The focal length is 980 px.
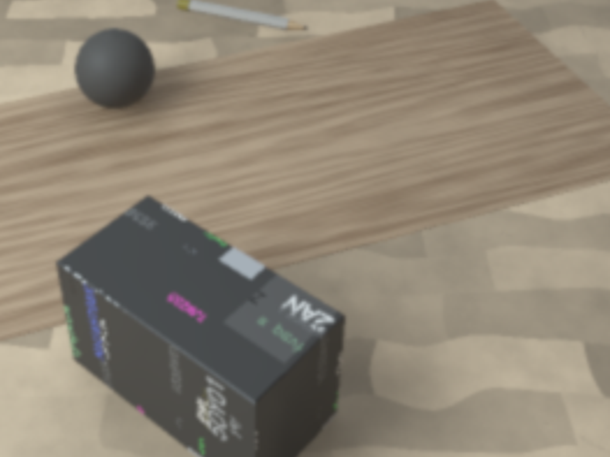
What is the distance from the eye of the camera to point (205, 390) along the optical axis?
17.44 inches

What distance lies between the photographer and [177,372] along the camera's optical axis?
451 mm

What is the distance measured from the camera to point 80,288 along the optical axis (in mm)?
471

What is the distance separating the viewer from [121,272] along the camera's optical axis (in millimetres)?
469

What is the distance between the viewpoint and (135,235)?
487 mm

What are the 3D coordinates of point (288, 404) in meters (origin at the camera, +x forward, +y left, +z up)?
(0.451, 0.008, -0.079)

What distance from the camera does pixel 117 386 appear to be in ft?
1.659

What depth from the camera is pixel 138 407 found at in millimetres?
503

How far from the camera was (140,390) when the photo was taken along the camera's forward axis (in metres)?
0.490

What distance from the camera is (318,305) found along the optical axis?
1.509 feet

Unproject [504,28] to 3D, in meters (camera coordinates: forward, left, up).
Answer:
(0.776, -0.154, 0.155)
